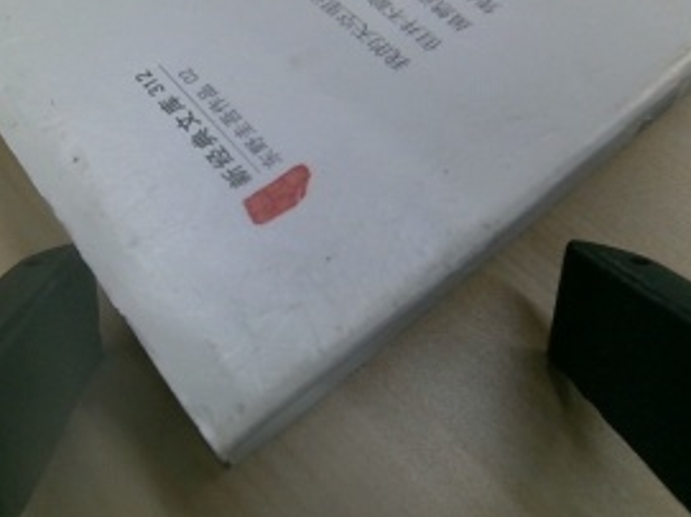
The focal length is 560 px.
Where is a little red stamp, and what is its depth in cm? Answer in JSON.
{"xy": [276, 194], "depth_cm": 8.2}
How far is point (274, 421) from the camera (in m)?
0.072
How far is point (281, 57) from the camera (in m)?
0.093
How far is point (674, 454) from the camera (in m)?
0.068
